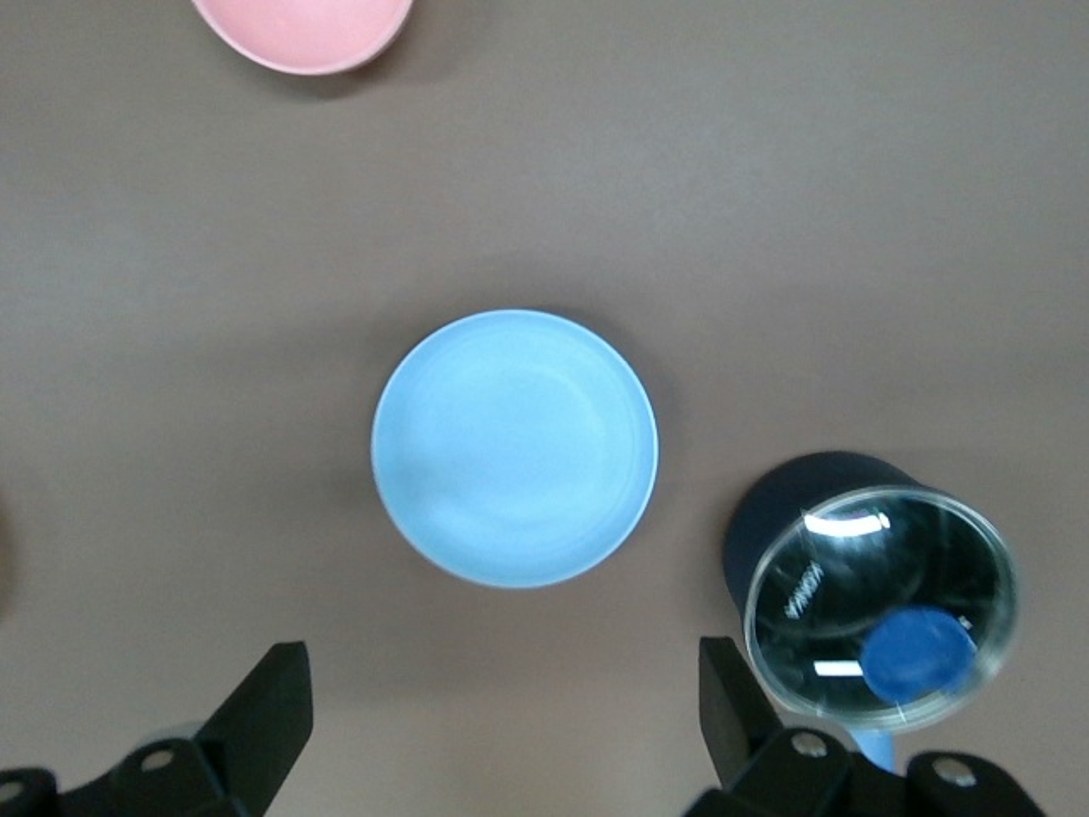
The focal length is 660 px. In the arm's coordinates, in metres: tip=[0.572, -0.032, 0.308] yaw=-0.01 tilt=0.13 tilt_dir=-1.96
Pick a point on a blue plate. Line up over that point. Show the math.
Blue plate: at (516, 434)
Going straight down, the gripper lands at: (549, 393)
Error right in the picture: about -0.025 m
Error up in the picture: about -0.030 m
Picture right, in the arm's axes = (cos(yaw), sin(yaw)) = (cos(-0.01), sin(-0.01)) = (1.000, -0.010)
Picture up, in the arm's axes = (-sin(yaw), cos(yaw)) = (0.010, 1.000)
Move = error right * picture right + error up * picture up = -0.025 * (1.000, -0.010) + (-0.030) * (0.010, 1.000) = (-0.025, -0.030) m
New position = tip + move = (0.572, -0.032) + (-0.025, -0.030) = (0.547, -0.062) m
Length of the move = sqrt((-0.025)^2 + (-0.030)^2) = 0.039 m
Lined up to begin with (within 0.02 m)? 0.039 >= 0.02, so no
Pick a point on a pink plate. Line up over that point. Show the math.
Pink plate: at (290, 34)
Going straight down, the gripper lands at: (549, 393)
Error right in the picture: about -0.163 m
Error up in the picture: about 0.233 m
Picture right, in the arm's axes = (cos(yaw), sin(yaw)) = (cos(-0.01), sin(-0.01)) = (1.000, -0.010)
Picture up, in the arm's axes = (-sin(yaw), cos(yaw)) = (0.010, 1.000)
Move = error right * picture right + error up * picture up = -0.163 * (1.000, -0.010) + 0.233 * (0.010, 1.000) = (-0.161, 0.235) m
New position = tip + move = (0.572, -0.032) + (-0.161, 0.235) = (0.411, 0.203) m
Length of the move = sqrt((-0.161)^2 + 0.235^2) = 0.285 m
Lined up to begin with (within 0.02 m)? 0.285 >= 0.02, so no
